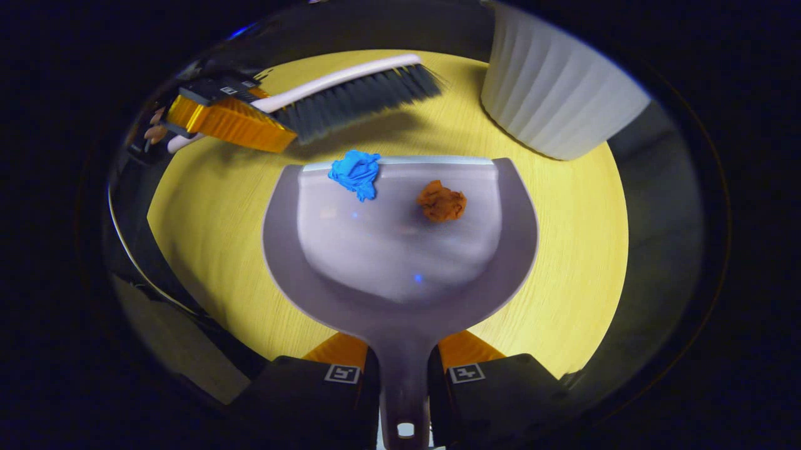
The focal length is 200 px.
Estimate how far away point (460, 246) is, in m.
0.163
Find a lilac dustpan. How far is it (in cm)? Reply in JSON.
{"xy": [400, 269], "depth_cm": 16.1}
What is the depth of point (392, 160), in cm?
16.7
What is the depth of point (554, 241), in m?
0.173
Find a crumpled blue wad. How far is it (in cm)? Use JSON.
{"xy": [357, 174], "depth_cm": 16.3}
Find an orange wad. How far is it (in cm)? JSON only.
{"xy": [442, 201], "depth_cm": 16.3}
